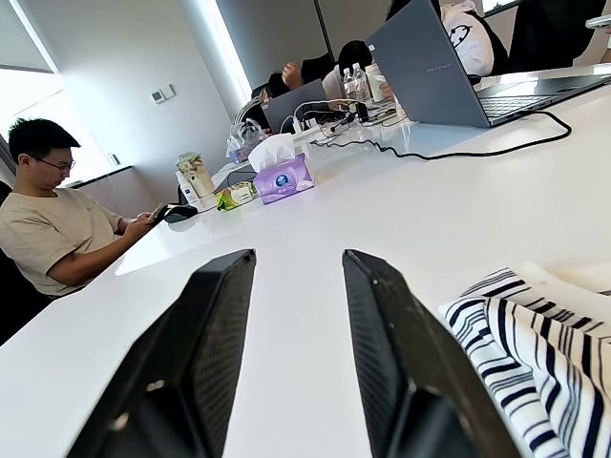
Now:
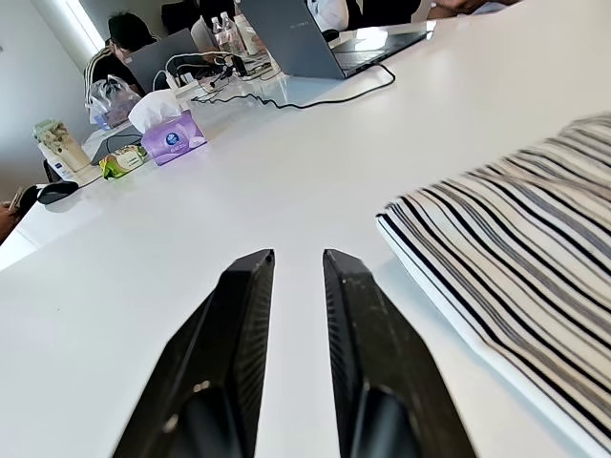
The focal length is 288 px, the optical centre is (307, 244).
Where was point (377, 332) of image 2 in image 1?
on the gripper
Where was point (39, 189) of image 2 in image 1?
[168, 209]
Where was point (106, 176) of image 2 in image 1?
[219, 208]
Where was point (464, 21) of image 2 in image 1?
out of view
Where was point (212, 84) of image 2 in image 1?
[332, 129]
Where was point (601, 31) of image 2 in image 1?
out of view
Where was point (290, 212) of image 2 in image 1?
hidden
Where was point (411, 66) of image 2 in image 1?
[593, 116]
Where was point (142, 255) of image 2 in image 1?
hidden
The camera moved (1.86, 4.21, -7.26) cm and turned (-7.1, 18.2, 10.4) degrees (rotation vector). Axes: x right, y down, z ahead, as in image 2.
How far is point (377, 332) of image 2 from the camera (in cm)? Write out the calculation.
Match in image 1: it moves with the camera, so can't triangulate
Estimated depth ≈ 6.0 cm
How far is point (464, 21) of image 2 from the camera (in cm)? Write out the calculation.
Match in image 1: out of view, so can't triangulate
Estimated depth ≈ 59.8 cm
